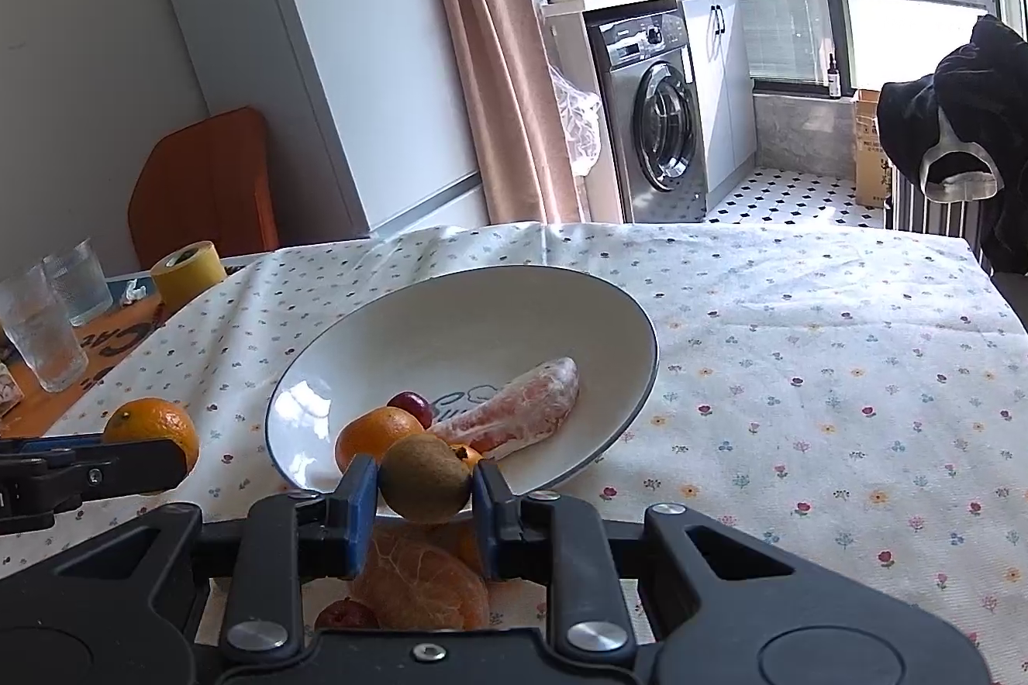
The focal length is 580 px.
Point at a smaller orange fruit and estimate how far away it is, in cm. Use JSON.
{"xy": [383, 425], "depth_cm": 26.0}
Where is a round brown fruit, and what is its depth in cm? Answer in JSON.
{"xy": [344, 614], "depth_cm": 20.5}
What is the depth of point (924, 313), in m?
0.261
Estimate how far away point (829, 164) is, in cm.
210.9
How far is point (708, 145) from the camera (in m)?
1.975
